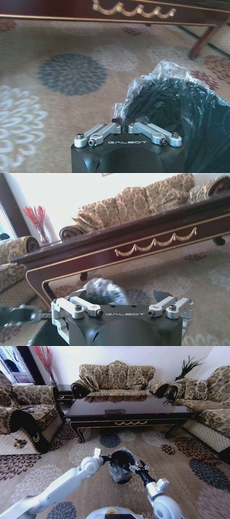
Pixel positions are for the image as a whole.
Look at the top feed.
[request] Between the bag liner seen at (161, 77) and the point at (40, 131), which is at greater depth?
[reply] The point at (40, 131)
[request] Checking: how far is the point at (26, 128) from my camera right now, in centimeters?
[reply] 51.8 cm
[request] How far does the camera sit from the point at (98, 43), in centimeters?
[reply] 108.0 cm
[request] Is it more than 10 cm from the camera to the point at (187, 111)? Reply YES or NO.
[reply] YES
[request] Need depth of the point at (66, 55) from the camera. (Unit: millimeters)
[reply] 895 mm
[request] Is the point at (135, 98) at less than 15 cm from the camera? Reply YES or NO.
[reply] NO
